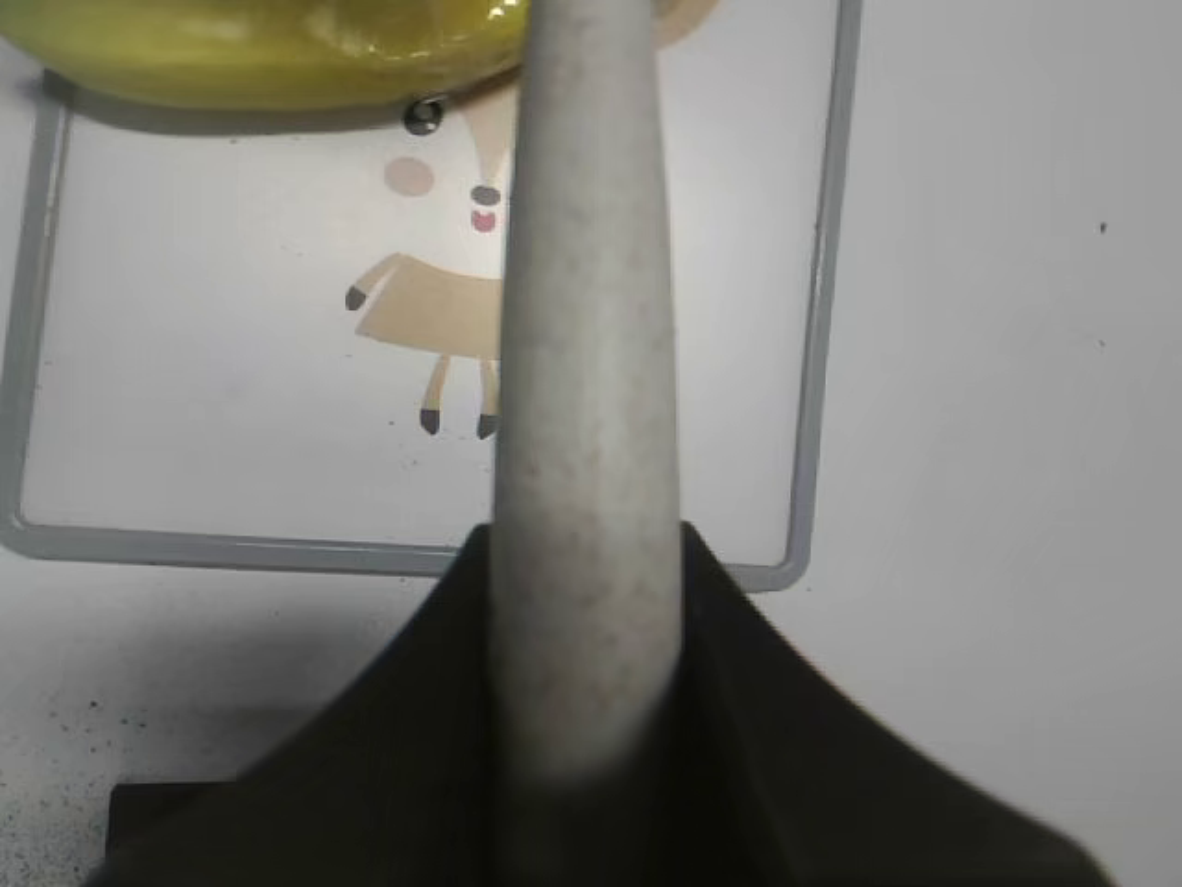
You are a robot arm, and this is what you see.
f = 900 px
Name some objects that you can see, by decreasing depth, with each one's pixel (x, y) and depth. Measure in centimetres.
- white tray: [233, 342], 23.8 cm
- yellow banana: [200, 54], 21.1 cm

